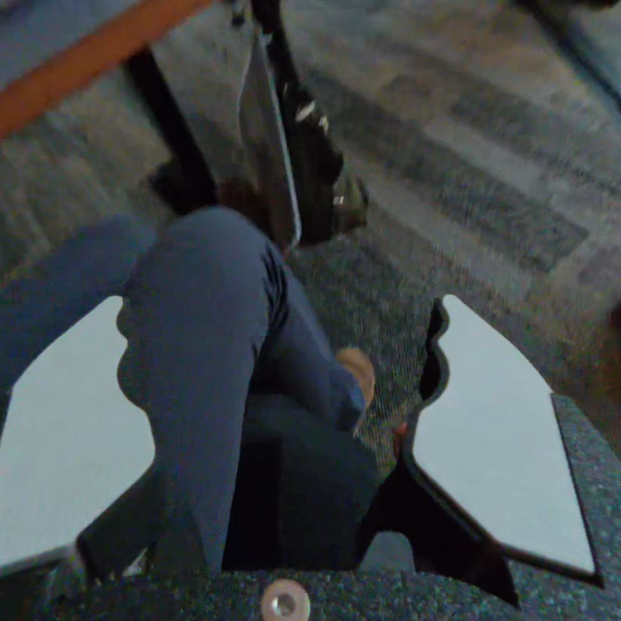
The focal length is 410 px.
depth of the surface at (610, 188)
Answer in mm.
984 mm
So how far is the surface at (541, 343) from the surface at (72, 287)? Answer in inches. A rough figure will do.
34 in
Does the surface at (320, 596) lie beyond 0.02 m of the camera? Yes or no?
Yes
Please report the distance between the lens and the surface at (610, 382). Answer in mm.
796 mm
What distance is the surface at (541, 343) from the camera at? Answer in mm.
846 mm
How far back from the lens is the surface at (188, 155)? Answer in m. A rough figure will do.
0.89 m
